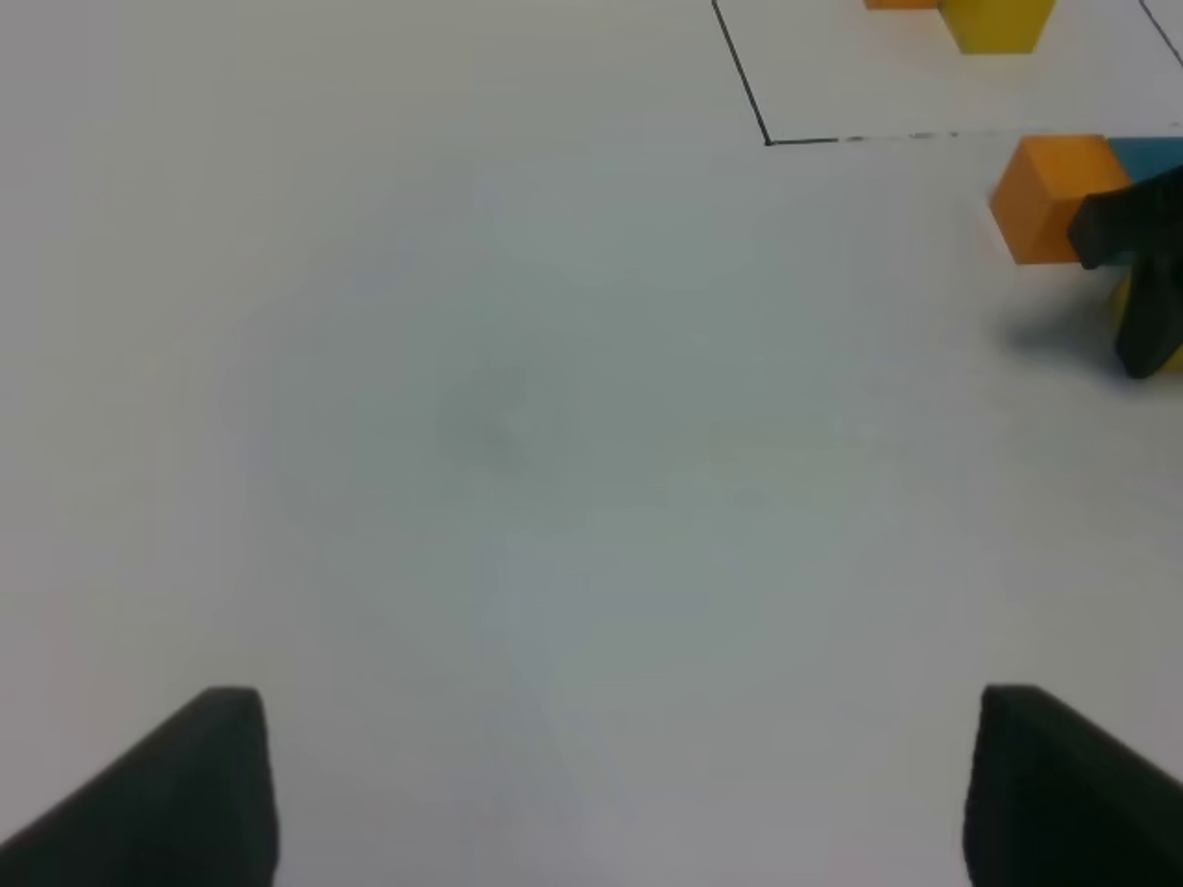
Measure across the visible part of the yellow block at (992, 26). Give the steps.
Physical size ≈ 4.6 cm
Endpoints: (949, 26), (1043, 26)
Size in the image = 1043 - 949 = 94 px
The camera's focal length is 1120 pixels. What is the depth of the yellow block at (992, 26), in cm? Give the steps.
Distance = focal length * physical size / size in the image = 1120 * 4.6 / 94 = 54.8 cm
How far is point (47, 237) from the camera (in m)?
0.456
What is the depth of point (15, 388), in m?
0.409
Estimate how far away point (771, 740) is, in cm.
35.1
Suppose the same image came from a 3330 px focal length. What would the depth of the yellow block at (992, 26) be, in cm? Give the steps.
Distance = focal length * physical size / size in the image = 3330 * 4.6 / 94 = 163.0 cm
